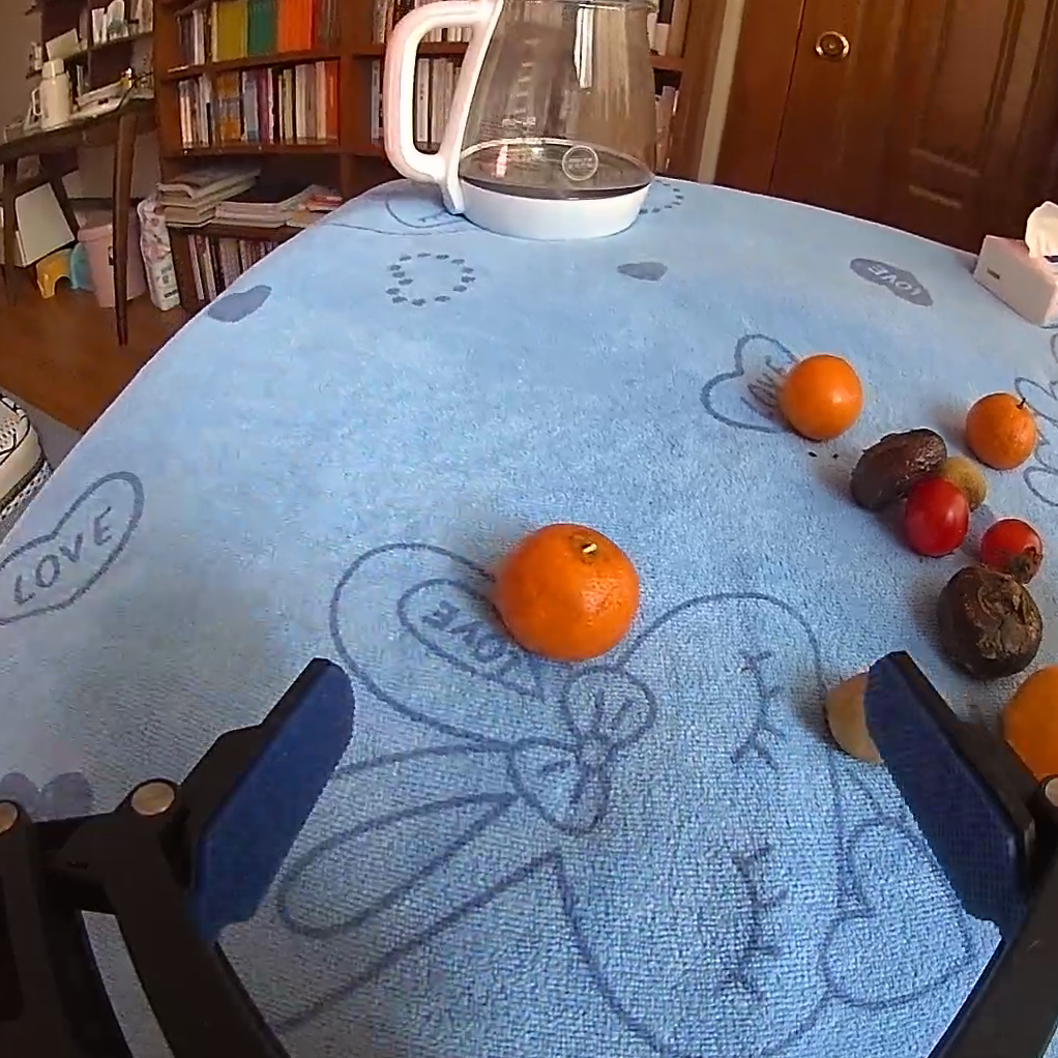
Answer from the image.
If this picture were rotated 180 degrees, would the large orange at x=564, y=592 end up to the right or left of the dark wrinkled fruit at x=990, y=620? right
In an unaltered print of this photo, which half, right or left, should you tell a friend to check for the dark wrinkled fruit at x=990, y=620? right
